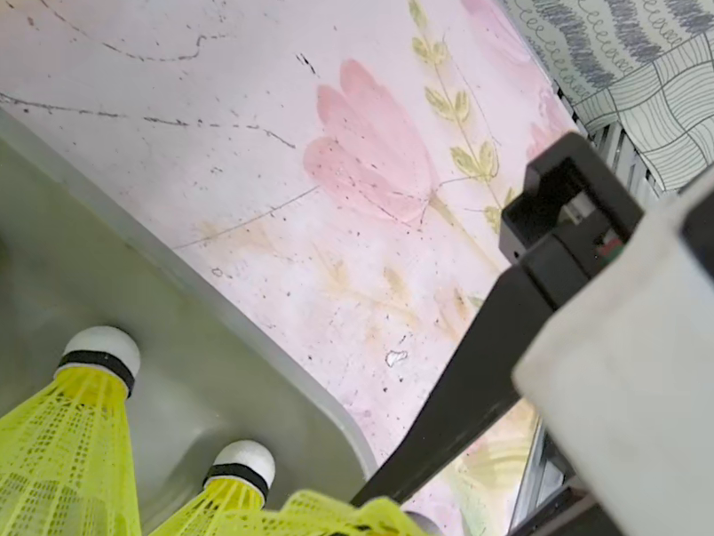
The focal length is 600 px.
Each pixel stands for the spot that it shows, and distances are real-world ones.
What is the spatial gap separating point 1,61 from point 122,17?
0.062 meters

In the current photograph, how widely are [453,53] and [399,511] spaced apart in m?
0.425

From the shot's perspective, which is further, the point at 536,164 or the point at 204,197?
the point at 204,197

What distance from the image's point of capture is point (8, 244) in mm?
252

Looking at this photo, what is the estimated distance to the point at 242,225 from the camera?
331 millimetres

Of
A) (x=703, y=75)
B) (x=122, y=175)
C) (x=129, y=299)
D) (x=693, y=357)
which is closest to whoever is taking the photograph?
(x=693, y=357)

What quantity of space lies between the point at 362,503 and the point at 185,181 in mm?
217

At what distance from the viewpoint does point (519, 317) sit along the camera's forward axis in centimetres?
12.3

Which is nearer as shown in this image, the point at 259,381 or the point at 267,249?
the point at 259,381

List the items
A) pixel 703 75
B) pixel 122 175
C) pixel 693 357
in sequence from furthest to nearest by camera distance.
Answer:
pixel 703 75 → pixel 122 175 → pixel 693 357

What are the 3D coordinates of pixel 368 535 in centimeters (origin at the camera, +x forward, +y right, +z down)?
(13.0, 0.3, 5.6)

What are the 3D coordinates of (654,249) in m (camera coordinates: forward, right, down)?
(0.049, 0.026, -0.002)

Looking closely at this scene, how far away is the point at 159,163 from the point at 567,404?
0.289 metres

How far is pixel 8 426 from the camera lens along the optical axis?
0.207 m

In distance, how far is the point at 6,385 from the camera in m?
0.247

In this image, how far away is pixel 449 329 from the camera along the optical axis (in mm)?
400

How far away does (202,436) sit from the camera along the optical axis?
0.281 m

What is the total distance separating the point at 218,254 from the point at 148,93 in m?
0.077

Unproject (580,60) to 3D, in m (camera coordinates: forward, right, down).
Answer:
(0.645, 0.246, -0.210)

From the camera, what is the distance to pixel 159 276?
23.4 cm

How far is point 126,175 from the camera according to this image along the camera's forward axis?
0.303m

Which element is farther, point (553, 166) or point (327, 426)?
point (327, 426)

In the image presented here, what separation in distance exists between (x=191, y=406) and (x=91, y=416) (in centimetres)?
6.1
